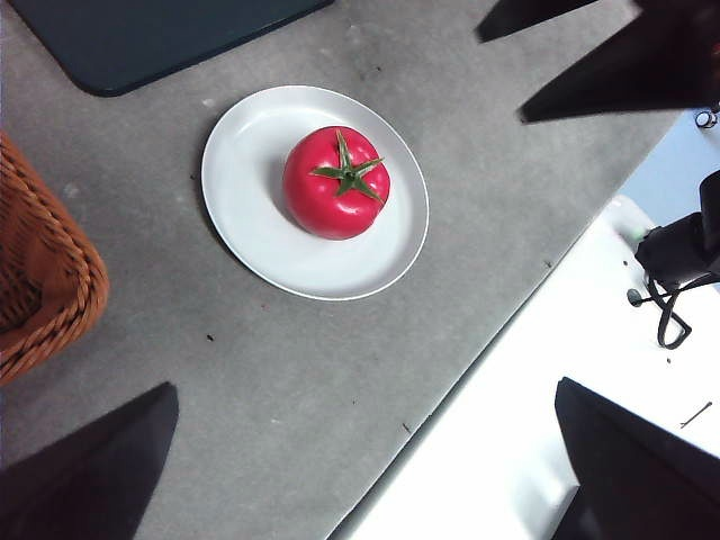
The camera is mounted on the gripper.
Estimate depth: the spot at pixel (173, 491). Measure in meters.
0.317 meters

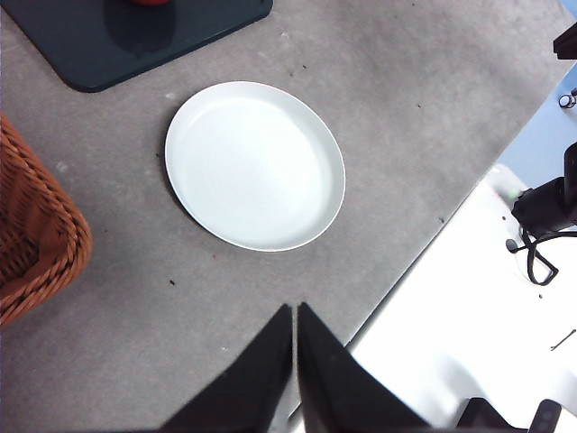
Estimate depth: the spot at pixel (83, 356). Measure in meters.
0.315 meters

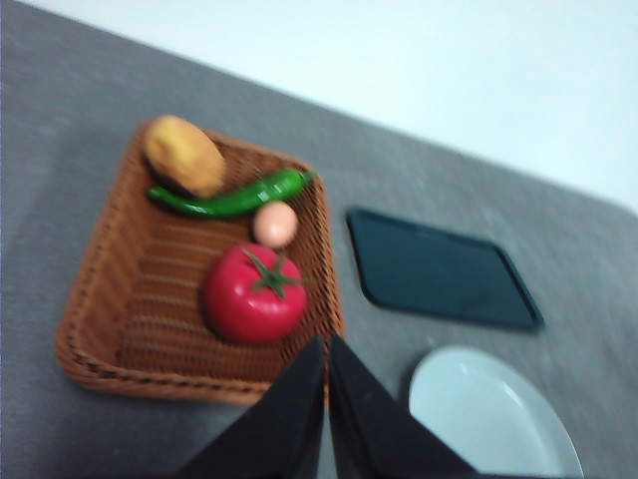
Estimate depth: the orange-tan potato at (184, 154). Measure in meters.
0.398 meters

